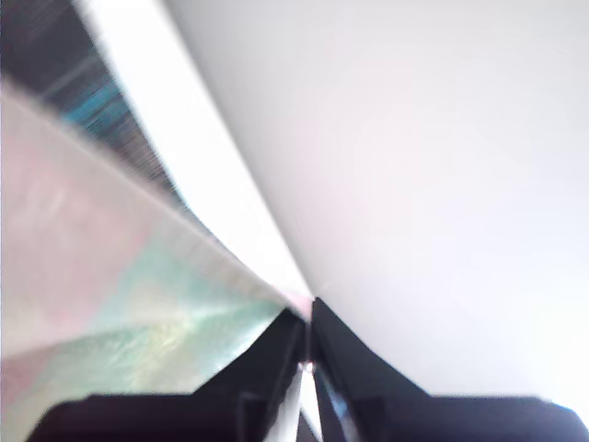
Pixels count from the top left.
between point column 122, row 412 and point column 341, row 352 which is further from camera Point column 341, row 352.
Depth of point column 329, row 382 from the viewer, in cm? 9.4 cm.
What's nearer the camera in this picture, point column 544, row 24 or point column 286, row 371? Point column 286, row 371.
Ranking point column 560, row 415 and point column 275, row 338 by distance from the camera, which comes out farther? Point column 275, row 338.
Work out how far point column 329, row 382 is from point column 122, row 412. (Unit: cm) 5.1 cm.
Not the pixel distance, the real one: how far is point column 275, row 338 from point column 560, row 415, in cm? 6.1 cm.
